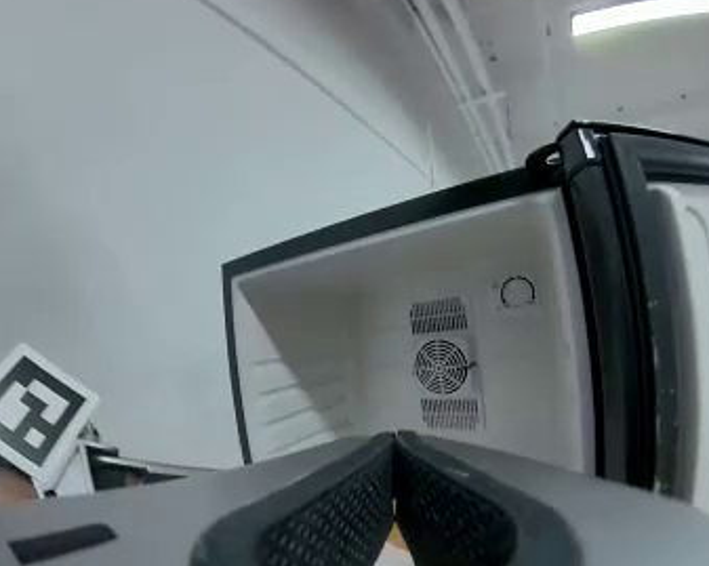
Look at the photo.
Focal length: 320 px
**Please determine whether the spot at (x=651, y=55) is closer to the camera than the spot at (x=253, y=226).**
No

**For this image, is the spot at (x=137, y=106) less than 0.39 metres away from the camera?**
No

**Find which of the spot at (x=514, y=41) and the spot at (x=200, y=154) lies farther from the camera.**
The spot at (x=514, y=41)

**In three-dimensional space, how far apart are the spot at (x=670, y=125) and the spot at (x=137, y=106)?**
4.97 metres

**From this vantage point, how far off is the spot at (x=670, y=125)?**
2.49 metres

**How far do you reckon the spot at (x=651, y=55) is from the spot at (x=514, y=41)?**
1.47 metres

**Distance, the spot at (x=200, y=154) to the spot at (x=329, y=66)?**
0.84 metres

